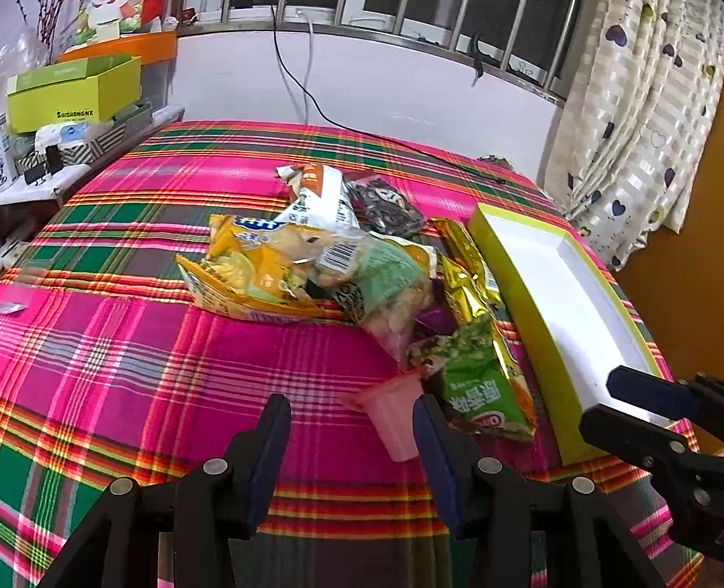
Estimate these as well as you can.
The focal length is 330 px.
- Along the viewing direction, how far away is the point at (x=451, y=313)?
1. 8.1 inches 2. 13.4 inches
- 1. 8.1 inches
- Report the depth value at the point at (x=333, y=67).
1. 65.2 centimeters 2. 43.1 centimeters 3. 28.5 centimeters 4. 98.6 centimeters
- 1. 65.2 centimeters
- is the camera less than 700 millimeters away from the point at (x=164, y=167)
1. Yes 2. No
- 1. Yes
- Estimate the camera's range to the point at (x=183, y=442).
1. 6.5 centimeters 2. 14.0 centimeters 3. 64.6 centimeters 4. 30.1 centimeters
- 2. 14.0 centimeters
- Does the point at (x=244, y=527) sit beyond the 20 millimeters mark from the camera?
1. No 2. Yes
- 2. Yes
